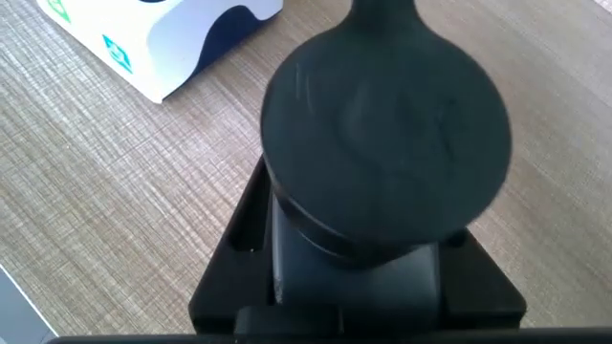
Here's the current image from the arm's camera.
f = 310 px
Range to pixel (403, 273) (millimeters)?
68 mm
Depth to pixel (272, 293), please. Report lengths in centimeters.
7.2 cm
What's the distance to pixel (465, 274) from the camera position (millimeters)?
78 mm
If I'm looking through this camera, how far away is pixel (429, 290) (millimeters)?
68 mm
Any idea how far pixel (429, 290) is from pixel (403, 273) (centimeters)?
0.7 cm
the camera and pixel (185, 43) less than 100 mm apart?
no
